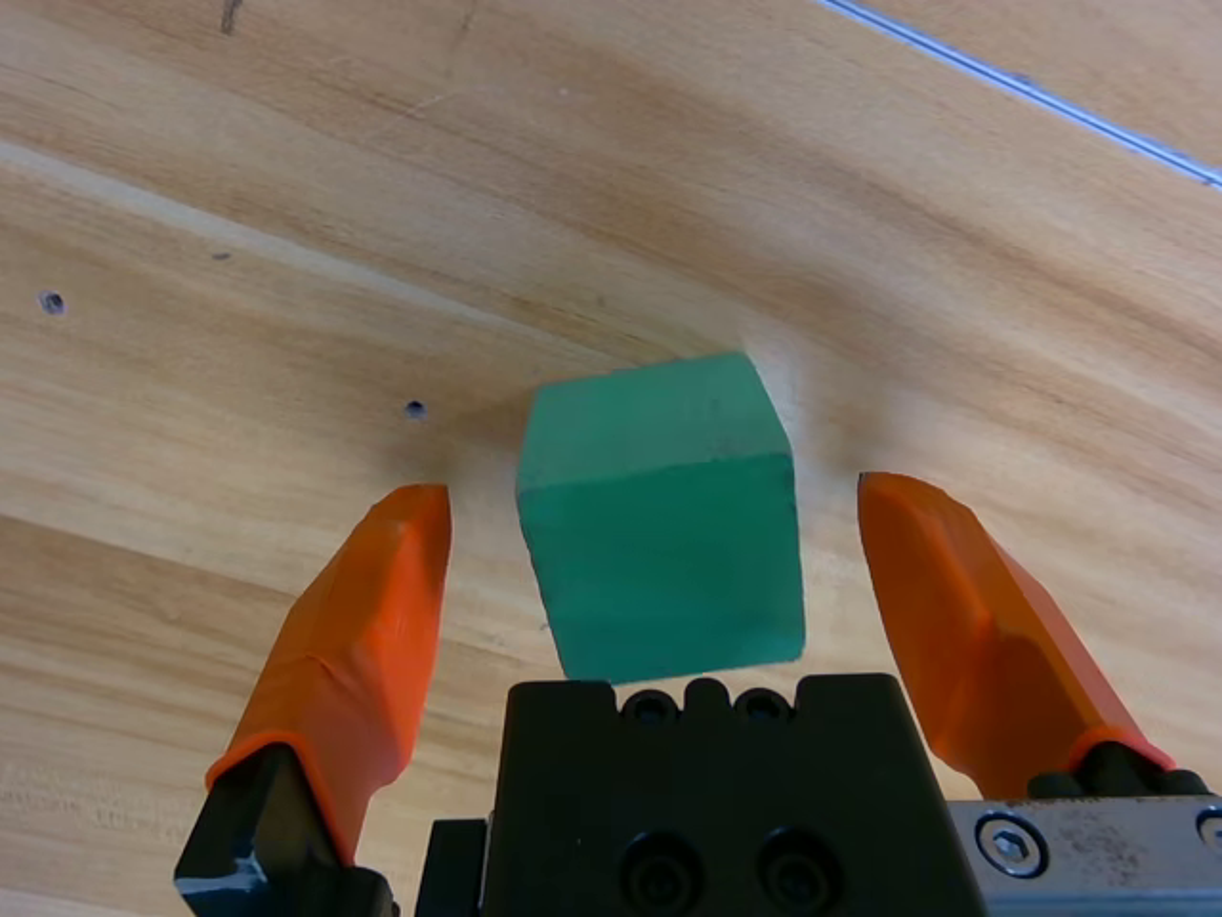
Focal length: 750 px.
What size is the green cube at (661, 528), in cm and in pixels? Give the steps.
Real size ≈ 5.5 cm
Edges: (640, 369), (682, 676)
Size in pixels = √((682 − 640)² + (676 − 369)²) = 310 px
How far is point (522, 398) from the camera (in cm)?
14.6
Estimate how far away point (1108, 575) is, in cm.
16.8
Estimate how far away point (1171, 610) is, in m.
0.172
